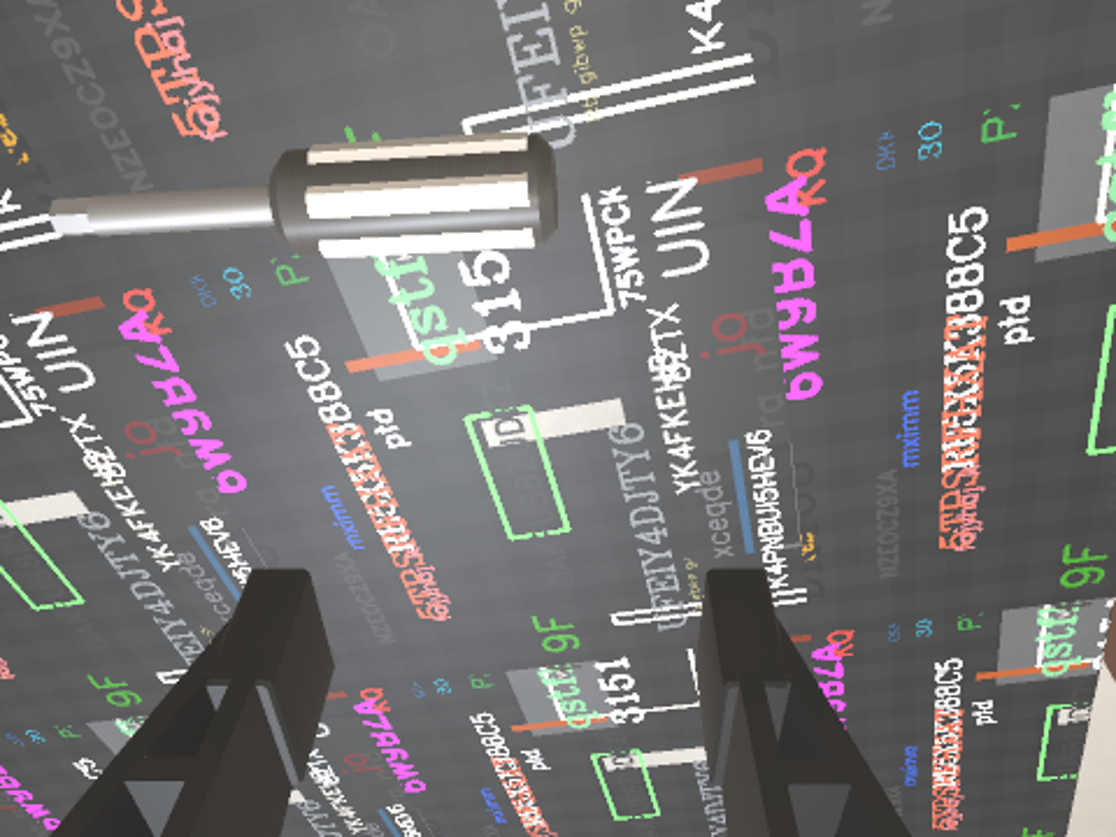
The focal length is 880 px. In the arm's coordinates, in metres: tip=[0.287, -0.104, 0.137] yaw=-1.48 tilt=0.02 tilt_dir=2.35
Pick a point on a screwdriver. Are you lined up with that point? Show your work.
Screwdriver: at (361, 198)
Where the gripper would land: (552, 214)
Offset right in the image ~ -0.041 m
Offset up in the image ~ 0.016 m
Image right, in the arm's axes = (cos(yaw), sin(yaw)) = (cos(-1.48), sin(-1.48)) = (0.091, -0.996)
Image up, in the arm's axes = (-sin(yaw), cos(yaw)) = (0.996, 0.091)
Move = offset right * image right + offset up * image up = -0.041 * (0.091, -0.996) + 0.016 * (0.996, 0.091) = (0.012, 0.042) m
New position = tip + move = (0.287, -0.104) + (0.012, 0.042) = (0.299, -0.062) m
Distance to move = sqrt(0.012**2 + 0.042**2) = 0.044 m
Lined up (within 0.02 m)? 0.044 >= 0.02, so no
